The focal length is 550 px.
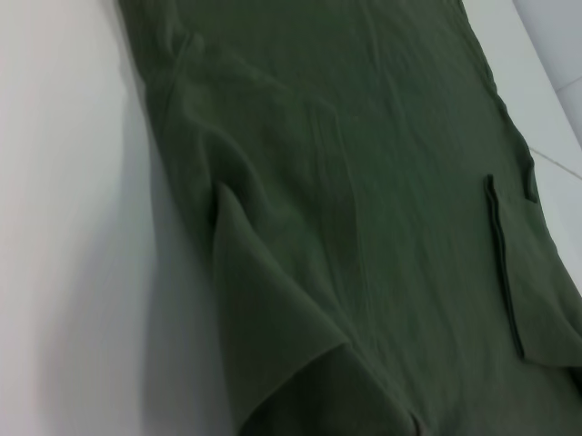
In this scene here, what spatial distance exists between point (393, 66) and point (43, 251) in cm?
35.1

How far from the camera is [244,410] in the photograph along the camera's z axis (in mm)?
198

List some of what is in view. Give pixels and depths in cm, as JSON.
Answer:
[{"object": "shirt", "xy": [364, 182], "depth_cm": 35.0}]

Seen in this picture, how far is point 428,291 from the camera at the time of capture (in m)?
0.347

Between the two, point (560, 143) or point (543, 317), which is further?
point (560, 143)

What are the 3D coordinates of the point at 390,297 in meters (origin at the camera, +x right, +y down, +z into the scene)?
(0.060, 0.043, 0.314)

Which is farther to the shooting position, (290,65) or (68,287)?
(290,65)

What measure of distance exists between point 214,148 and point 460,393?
0.661 ft

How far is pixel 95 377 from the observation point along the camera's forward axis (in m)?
0.181

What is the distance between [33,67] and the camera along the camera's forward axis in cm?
21.5

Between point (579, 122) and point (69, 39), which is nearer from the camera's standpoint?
point (69, 39)

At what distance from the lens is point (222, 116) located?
10.95 inches

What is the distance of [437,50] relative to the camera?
21.93 inches

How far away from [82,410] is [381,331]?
166mm

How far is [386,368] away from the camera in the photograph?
11.17 inches

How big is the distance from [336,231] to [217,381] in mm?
119

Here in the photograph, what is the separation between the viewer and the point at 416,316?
12.81 inches

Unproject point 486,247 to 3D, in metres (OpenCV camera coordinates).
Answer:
(0.159, 0.020, 0.440)
